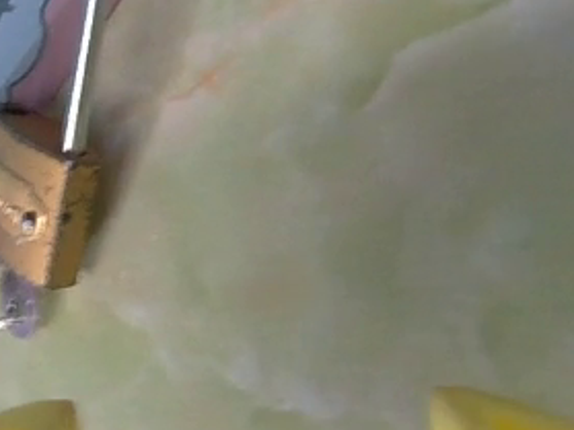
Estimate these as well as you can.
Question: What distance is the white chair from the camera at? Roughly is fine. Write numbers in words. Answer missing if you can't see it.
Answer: missing

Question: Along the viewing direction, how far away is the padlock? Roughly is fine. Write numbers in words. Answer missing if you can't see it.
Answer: Six inches.

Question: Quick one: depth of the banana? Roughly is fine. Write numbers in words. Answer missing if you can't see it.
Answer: missing

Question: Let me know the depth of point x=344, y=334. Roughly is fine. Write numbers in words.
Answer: Five inches.

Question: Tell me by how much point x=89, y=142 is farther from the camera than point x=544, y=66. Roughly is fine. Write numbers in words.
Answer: Two inches.

